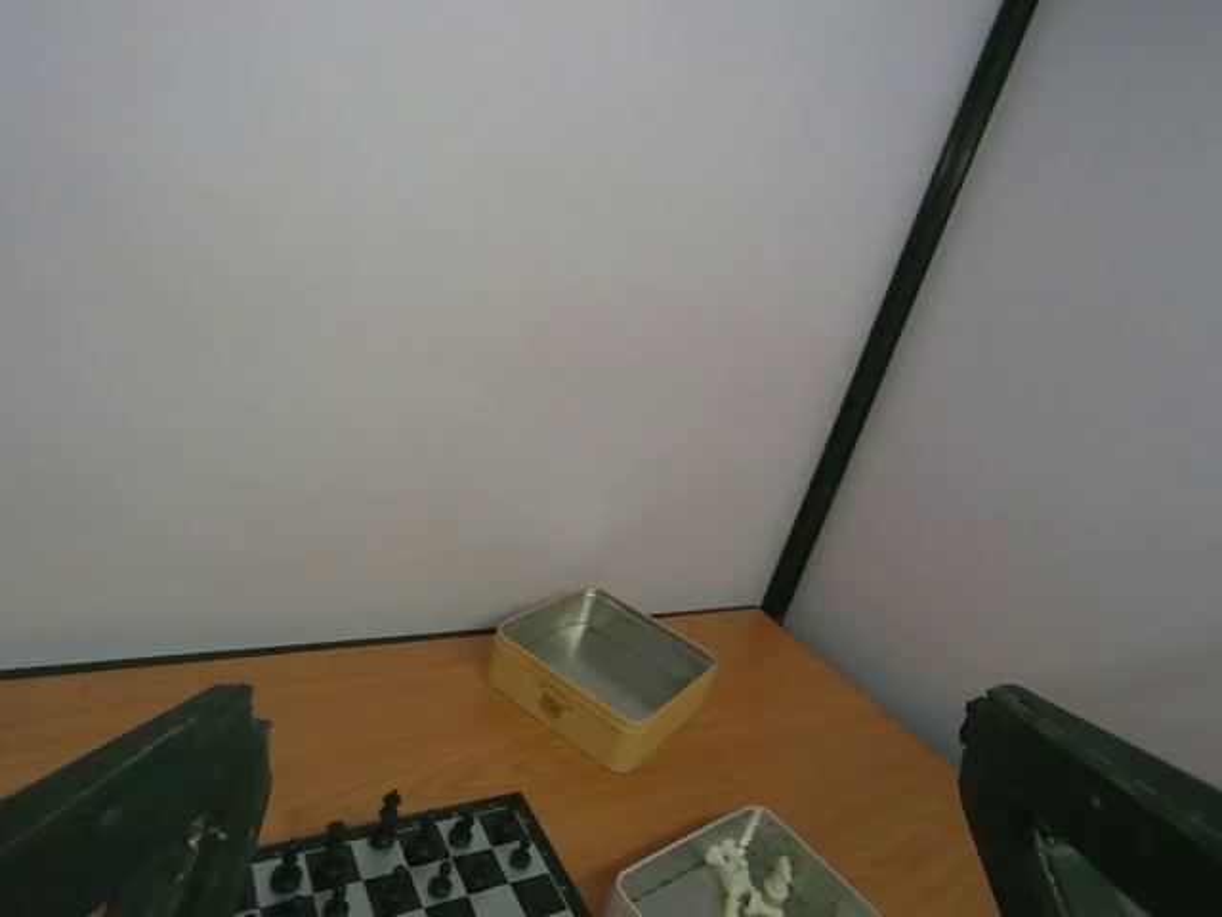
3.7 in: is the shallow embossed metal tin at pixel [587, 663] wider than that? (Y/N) Y.
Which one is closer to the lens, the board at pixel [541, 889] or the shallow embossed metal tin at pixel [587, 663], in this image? The board.
